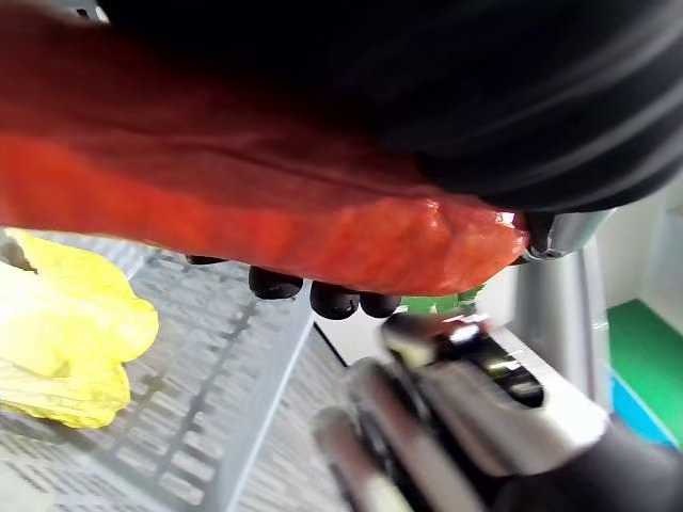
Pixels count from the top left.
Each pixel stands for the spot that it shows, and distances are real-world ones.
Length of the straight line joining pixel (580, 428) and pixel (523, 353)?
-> 0.019 metres.
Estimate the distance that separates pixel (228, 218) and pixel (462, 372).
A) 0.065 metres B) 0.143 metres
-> A) 0.065 metres
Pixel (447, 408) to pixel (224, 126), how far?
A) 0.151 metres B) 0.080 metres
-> B) 0.080 metres
